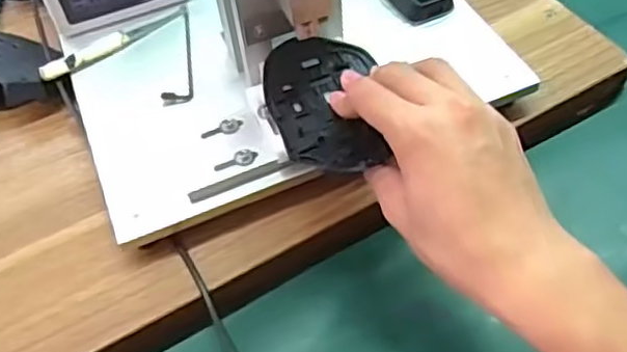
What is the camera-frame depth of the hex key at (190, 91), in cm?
51.2
